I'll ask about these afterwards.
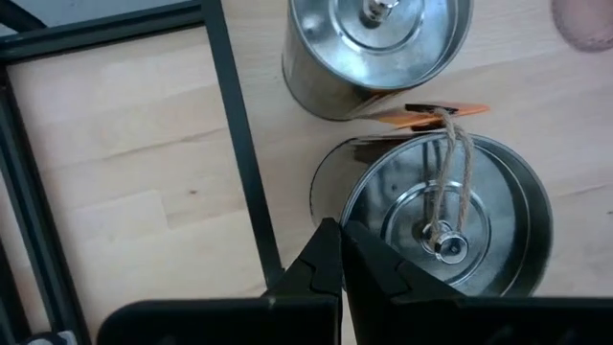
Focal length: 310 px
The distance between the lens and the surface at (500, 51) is 0.22 m.
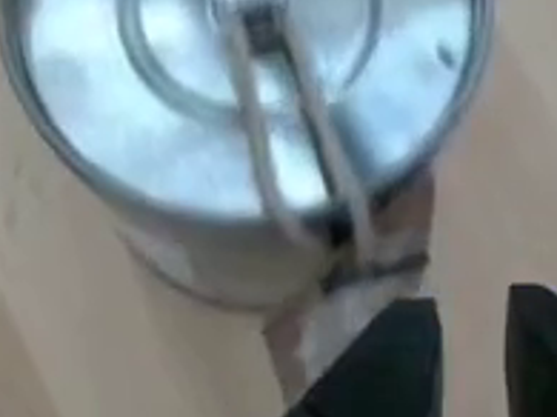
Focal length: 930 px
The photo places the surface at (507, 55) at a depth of 0.23 m.
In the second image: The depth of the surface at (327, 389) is 0.08 m.
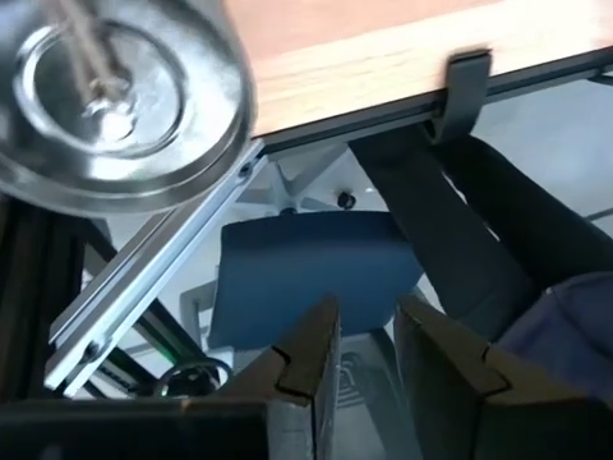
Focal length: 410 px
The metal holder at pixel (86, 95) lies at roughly 0.11 m from the camera.
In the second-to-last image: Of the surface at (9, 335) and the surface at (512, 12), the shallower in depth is the surface at (512, 12).
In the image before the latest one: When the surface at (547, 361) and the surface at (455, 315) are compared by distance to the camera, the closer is the surface at (547, 361).
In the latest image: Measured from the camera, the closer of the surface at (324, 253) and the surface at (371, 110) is the surface at (371, 110).
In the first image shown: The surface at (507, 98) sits 0.22 m from the camera.
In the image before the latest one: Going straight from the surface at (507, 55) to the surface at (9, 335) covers 0.23 m.
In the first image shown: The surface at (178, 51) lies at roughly 0.34 m from the camera.
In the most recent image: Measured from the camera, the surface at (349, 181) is 1.22 m away.
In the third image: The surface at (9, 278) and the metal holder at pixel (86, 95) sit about 0.11 m from each other.
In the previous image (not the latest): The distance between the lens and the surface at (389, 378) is 0.08 m.
